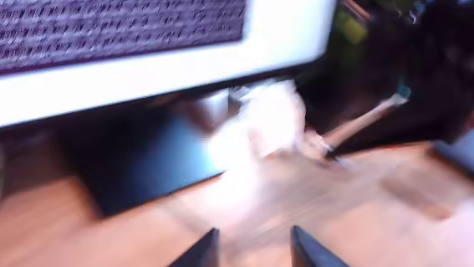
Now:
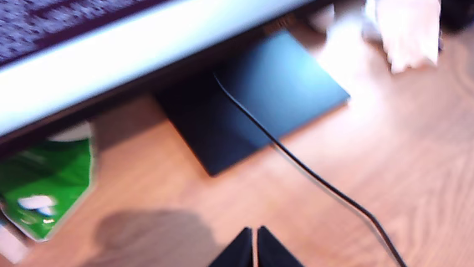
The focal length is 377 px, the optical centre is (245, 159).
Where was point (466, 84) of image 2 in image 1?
[322, 165]
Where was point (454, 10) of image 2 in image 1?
[315, 117]
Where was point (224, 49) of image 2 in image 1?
[119, 108]
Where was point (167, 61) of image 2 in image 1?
[71, 108]
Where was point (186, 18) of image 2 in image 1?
[89, 79]
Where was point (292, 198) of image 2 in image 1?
[171, 236]
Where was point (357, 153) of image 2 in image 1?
[231, 206]
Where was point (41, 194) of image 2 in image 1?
out of view
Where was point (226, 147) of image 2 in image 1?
[122, 195]
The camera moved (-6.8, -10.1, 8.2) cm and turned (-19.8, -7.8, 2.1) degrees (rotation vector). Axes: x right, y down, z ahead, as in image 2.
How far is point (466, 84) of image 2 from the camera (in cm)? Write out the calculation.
Same point in image 1: (322, 165)
Lens distortion: small
With the camera's turn undone = (322, 165) rotated by (19.8, 7.8, -2.1) degrees = (382, 23)
Shift in x = 382 - 466 = -84 px
Pixels from centre = 382 - 245 = 137 px
Depth = (focal length * move right - pixels from centre * move ahead) / shift = (377 * (-6.8) - 137 * 8.2) / (-84) = (-2563.6 - 1123.4) / (-84) = -3687 / (-84) = 43.9 cm
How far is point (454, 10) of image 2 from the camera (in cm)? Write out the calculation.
Same point in image 1: (315, 117)
Lens distortion: small
With the camera's turn undone = (315, 117) rotated by (19.8, 7.8, -2.1) degrees = (377, -35)
Shift in x = 377 - 454 = -77 px
Pixels from centre = 377 - 245 = 132 px
Depth = (focal length * move right - pixels from centre * move ahead) / shift = (377 * (-6.8) - 132 * 8.2) / (-77) = (-2563.6 - 1082.4) / (-77) = -3646 / (-77) = 47.4 cm
